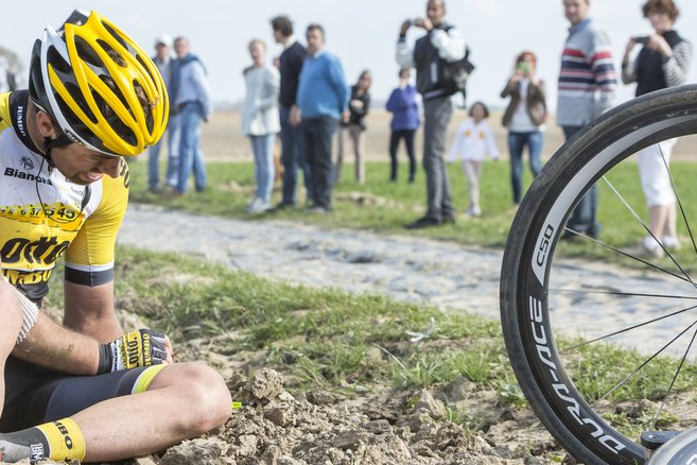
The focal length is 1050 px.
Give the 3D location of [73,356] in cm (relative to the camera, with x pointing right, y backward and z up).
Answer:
(-99, -374, -45)

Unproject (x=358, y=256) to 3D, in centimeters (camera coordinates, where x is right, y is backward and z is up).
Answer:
(9, -976, -22)

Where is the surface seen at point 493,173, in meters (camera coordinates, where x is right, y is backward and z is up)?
(3.25, -23.67, 1.32)

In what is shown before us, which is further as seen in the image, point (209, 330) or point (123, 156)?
point (209, 330)

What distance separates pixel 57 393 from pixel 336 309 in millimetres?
2646

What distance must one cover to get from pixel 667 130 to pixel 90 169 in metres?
1.89

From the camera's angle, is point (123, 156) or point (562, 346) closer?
point (123, 156)

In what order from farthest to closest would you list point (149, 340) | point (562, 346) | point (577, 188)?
point (562, 346), point (149, 340), point (577, 188)

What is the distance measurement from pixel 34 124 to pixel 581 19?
7628 mm

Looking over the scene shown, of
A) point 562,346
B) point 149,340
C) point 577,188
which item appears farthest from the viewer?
point 562,346

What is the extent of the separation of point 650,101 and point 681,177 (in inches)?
864

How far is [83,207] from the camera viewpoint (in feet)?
12.6

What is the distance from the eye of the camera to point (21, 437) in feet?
10.7

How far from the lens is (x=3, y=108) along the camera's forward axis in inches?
146

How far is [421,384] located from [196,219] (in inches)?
346

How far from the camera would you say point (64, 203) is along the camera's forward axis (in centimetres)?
375

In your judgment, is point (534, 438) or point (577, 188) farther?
point (534, 438)

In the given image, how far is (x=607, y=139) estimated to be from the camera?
336 cm

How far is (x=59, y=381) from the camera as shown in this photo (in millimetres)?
3748

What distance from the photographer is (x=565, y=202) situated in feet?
11.1

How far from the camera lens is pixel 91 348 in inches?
151

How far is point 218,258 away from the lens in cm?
971

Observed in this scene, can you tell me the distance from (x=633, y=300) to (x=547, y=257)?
14.6 feet
